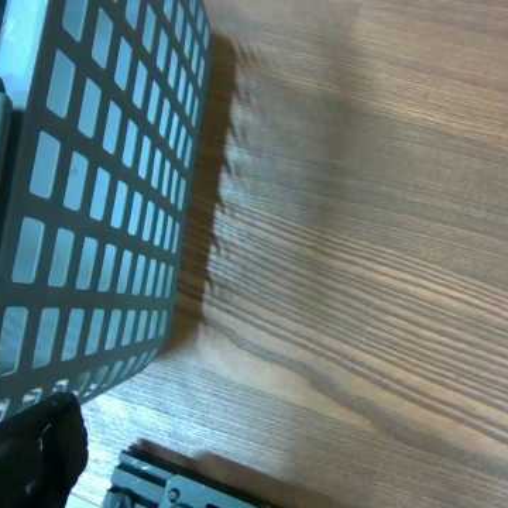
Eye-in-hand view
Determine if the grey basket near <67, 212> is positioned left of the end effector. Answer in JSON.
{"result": true}
